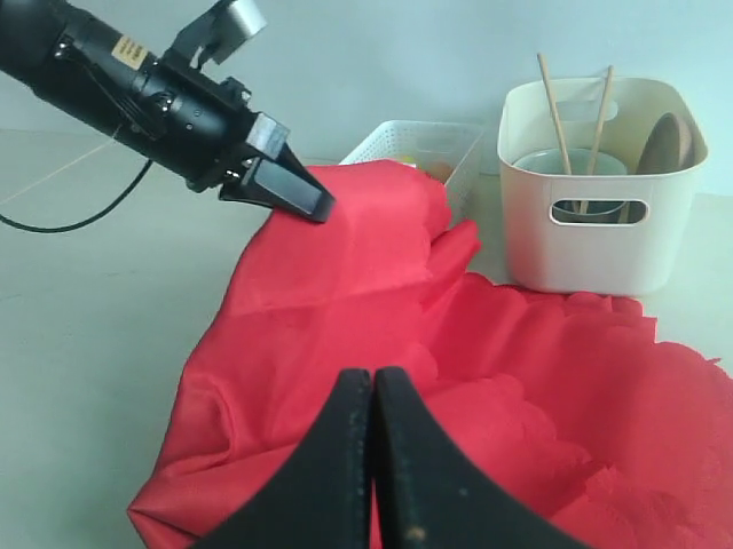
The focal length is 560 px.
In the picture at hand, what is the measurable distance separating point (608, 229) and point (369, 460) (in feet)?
1.553

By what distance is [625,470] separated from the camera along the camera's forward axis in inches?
15.34

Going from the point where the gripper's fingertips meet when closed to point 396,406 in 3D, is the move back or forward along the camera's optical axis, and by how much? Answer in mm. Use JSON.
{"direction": "back", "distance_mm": 23}

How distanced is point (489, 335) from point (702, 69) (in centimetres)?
39.6

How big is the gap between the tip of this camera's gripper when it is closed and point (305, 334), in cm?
26.4

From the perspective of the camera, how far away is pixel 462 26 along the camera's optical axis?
2.346ft

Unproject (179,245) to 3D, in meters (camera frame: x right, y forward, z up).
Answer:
(-0.250, 0.767, 0.011)

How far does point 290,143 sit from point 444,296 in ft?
1.691

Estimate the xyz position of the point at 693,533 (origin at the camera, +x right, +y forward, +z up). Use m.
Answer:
(0.202, 0.349, -0.172)

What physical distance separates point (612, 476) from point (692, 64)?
0.474 metres

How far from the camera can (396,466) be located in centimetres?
8.1

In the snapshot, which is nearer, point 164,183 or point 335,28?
point 335,28

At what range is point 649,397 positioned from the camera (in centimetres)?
42.7

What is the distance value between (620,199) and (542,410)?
192 millimetres

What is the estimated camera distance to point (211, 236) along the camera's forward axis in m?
0.776

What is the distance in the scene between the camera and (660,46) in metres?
0.631

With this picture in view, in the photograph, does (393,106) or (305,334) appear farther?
(393,106)

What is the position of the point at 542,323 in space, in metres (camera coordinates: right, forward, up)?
(0.162, 0.514, -0.064)

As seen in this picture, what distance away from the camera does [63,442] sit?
0.506 m

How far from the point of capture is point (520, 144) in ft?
2.321

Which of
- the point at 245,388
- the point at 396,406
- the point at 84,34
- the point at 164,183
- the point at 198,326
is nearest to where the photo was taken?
the point at 396,406

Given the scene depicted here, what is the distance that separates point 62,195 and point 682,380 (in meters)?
0.932

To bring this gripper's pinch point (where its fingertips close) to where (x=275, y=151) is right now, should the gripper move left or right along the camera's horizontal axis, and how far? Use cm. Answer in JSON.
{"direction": "left", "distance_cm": 5.7}

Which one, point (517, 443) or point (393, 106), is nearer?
point (517, 443)

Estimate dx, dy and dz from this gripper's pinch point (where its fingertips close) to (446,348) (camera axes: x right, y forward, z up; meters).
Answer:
(0.073, 0.396, -0.053)

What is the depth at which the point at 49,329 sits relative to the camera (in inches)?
25.36

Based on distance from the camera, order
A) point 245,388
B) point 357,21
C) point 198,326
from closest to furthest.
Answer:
1. point 245,388
2. point 198,326
3. point 357,21
